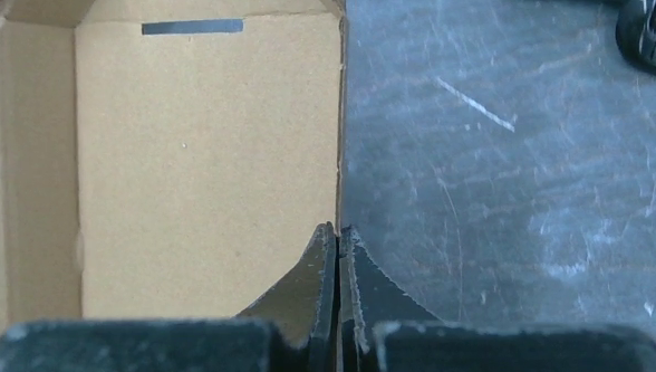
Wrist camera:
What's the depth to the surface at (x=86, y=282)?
About 20.8 centimeters.
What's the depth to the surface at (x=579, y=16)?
About 33.1 centimeters.
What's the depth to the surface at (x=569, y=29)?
About 32.6 centimeters.
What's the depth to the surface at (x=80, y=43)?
About 19.5 centimeters.
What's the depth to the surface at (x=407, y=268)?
About 25.6 centimeters.
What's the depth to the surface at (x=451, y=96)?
About 31.8 centimeters.
